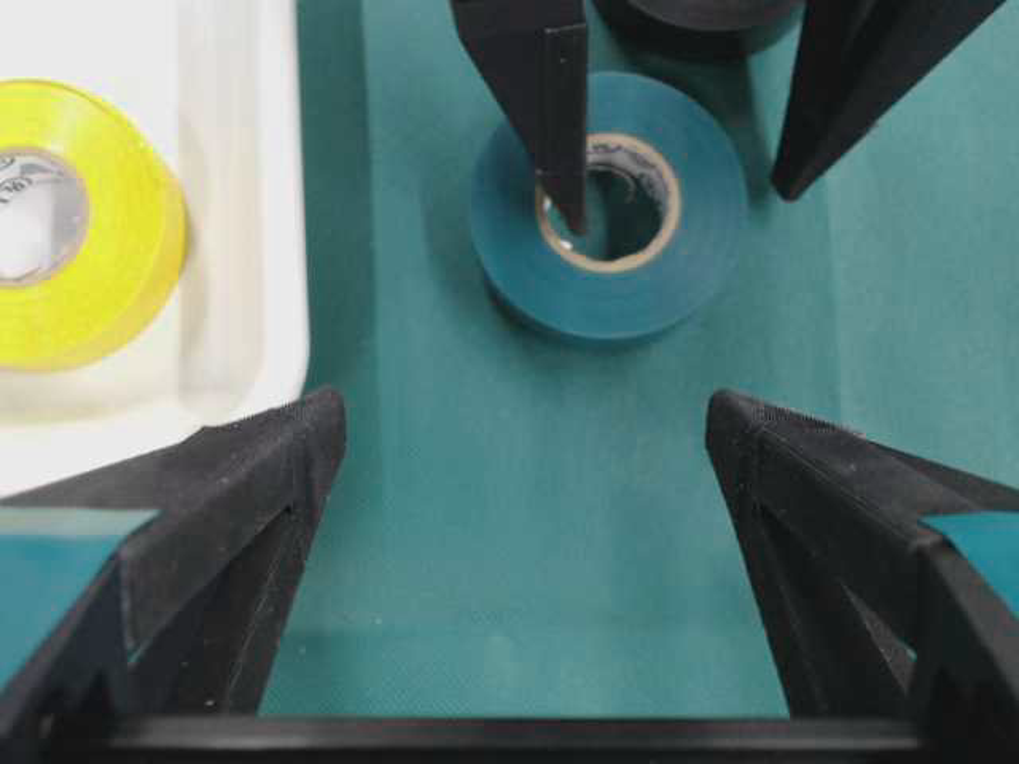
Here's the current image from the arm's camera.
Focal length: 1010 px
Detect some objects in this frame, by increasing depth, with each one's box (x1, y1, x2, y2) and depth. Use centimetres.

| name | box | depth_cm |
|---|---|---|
| blue tape roll | [471, 73, 748, 342] | 25.5 |
| yellow tape roll | [0, 81, 186, 371] | 25.9 |
| white plastic tray | [0, 0, 309, 497] | 28.2 |

